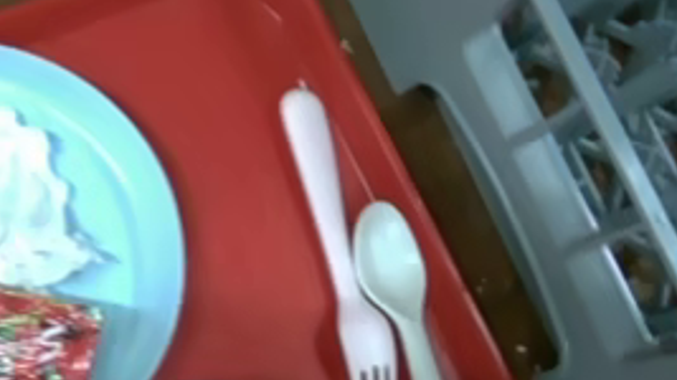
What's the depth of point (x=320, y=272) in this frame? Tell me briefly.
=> The depth of point (x=320, y=272) is 38.4 cm.
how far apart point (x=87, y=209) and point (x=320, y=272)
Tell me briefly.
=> From point (x=87, y=209) to point (x=320, y=272) it is 11.1 cm.
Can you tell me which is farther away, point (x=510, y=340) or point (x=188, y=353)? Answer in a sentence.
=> Between point (x=510, y=340) and point (x=188, y=353), the object deeper in the scene is point (x=510, y=340).
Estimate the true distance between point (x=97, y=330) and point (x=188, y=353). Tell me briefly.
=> The Euclidean distance from point (x=97, y=330) to point (x=188, y=353) measures 4.9 cm.
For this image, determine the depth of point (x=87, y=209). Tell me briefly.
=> Point (x=87, y=209) sits 34.7 cm from the camera.
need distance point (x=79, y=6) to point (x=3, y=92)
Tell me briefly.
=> The 3D distance between point (x=79, y=6) and point (x=3, y=92) comes to 5.5 cm.
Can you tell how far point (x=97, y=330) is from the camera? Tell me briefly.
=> The camera depth at point (x=97, y=330) is 31.4 cm.
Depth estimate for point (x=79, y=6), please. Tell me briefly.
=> The photo places point (x=79, y=6) at a depth of 36.9 cm.
